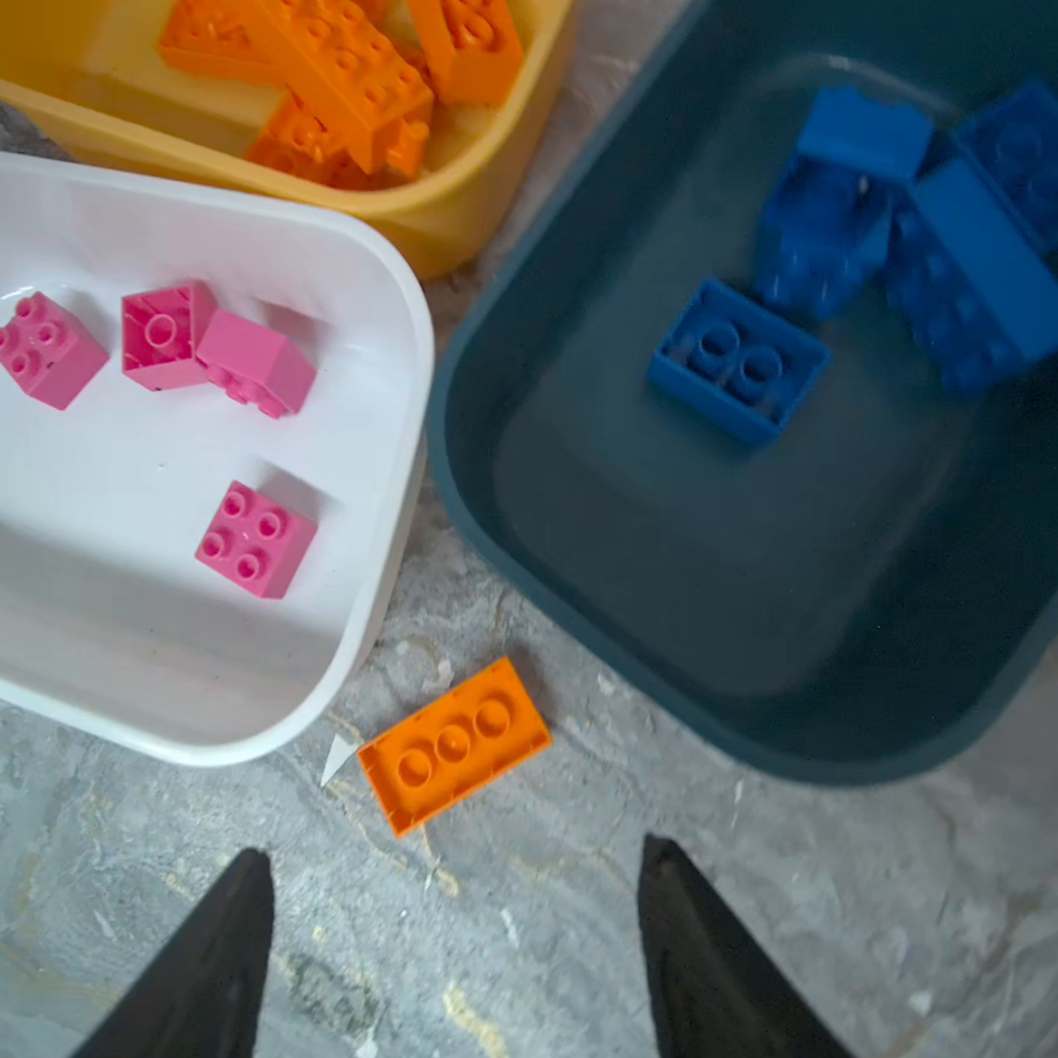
The yellow tub and the pink studded plastic brick at (255,540): which of them is farther from the lens? the yellow tub
Roughly how long would you say the orange lego at (479,729) is? 63 mm
How wide should I open the fingers to get around the pink studded plastic brick at (255,540)? 36 mm
What's the depth of the orange lego at (479,729) in this frame? 217 mm
